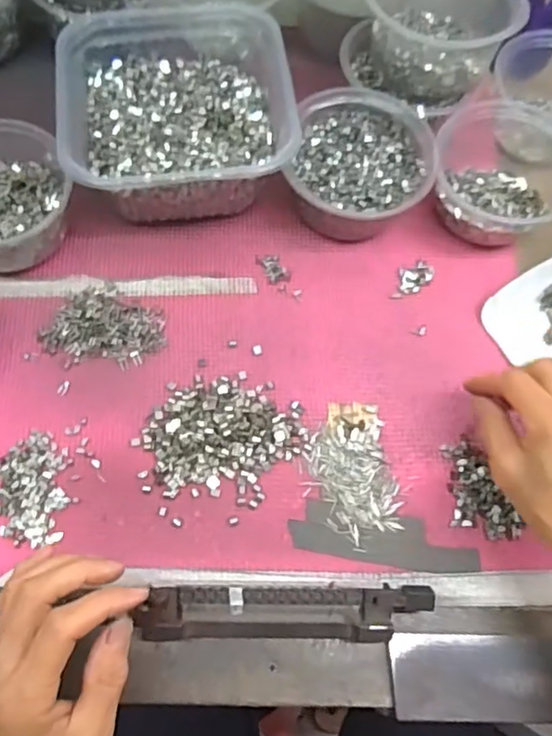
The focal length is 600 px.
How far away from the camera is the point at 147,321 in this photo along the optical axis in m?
0.45

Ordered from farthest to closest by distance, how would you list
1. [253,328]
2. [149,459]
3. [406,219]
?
[406,219] > [253,328] > [149,459]

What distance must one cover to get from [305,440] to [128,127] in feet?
0.90

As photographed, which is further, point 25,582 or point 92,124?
point 92,124

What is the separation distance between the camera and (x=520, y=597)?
0.39 meters

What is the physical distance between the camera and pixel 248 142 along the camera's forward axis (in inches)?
18.92

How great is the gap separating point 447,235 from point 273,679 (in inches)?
14.09

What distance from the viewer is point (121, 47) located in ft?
1.64

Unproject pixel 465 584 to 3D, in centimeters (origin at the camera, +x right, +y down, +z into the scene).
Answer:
(12.2, 13.9, 38.8)

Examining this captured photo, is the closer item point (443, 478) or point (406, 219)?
point (443, 478)

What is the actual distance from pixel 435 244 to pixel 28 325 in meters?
0.32

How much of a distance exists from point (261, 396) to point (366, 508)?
106 mm

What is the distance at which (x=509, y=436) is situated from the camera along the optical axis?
36.9 cm

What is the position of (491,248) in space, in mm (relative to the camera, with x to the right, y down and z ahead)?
(169, -93, 496)

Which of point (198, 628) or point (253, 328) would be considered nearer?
point (198, 628)

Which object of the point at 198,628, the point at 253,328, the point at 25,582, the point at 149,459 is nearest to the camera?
the point at 25,582

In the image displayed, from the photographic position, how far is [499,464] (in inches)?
14.30

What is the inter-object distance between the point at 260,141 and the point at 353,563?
0.32 metres

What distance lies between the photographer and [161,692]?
0.36 meters

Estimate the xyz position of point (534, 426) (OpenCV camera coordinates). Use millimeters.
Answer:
(143, 33, 344)

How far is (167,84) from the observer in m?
0.50

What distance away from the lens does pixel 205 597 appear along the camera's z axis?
1.183ft

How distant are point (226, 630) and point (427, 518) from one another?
0.15m
